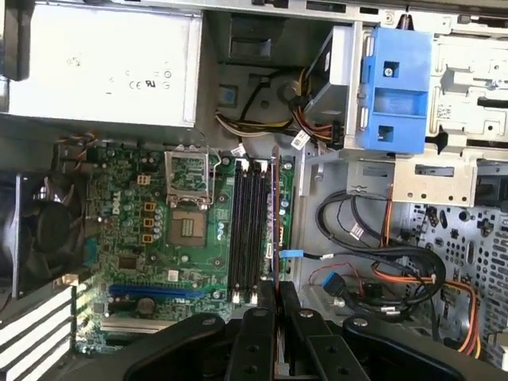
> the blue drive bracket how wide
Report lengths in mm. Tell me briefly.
The blue drive bracket: about 45 mm.
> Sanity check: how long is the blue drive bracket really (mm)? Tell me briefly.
I'd put the blue drive bracket at 81 mm.
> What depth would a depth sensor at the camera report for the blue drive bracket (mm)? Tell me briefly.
I'd say 213 mm.
